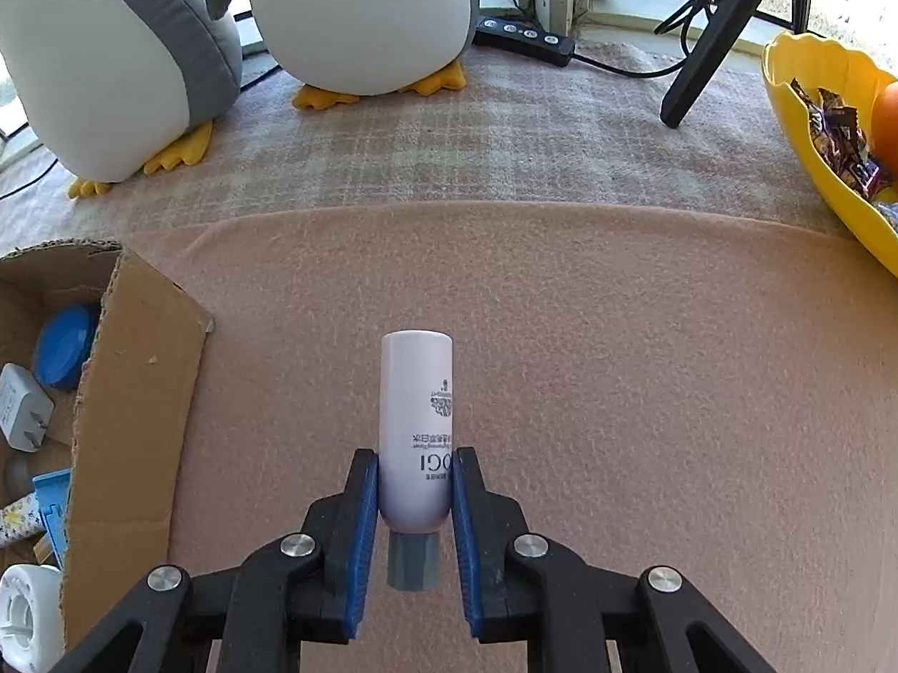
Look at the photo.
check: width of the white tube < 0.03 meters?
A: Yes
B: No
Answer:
A: Yes
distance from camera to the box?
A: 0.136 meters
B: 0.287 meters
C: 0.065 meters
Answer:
A: 0.136 meters
